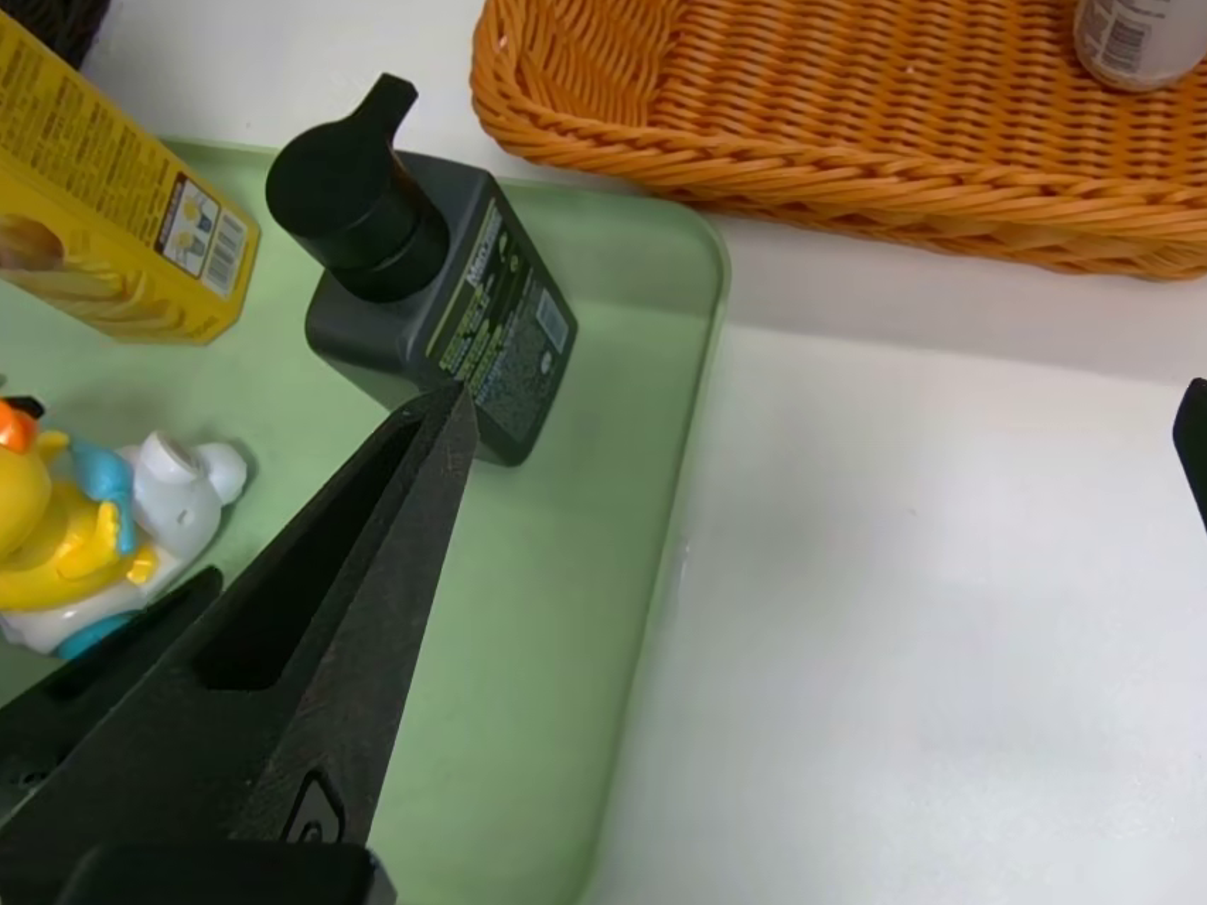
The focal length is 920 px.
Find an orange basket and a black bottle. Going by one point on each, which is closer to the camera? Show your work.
Orange basket: pixel (827, 81), depth ≈ 36.9 cm
Black bottle: pixel (436, 311), depth ≈ 24.7 cm
Comparison: 24.7 < 36.9
Answer: black bottle
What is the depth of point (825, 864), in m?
0.29
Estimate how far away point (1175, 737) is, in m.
0.29
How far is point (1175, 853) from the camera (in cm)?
28.4
